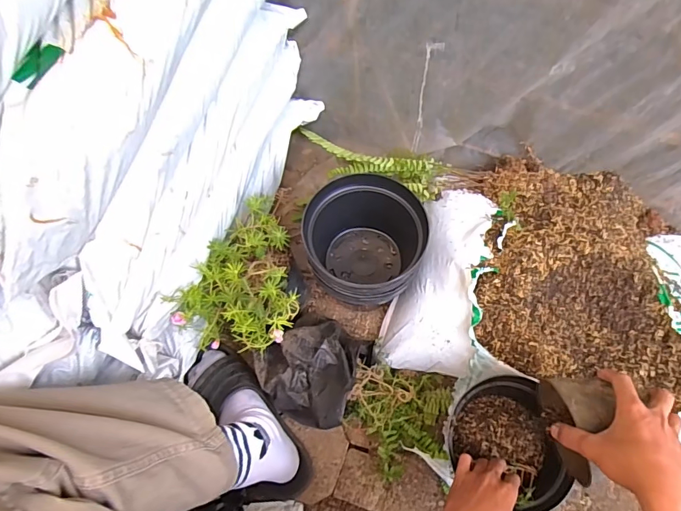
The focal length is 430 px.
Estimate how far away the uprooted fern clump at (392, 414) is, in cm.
65.2
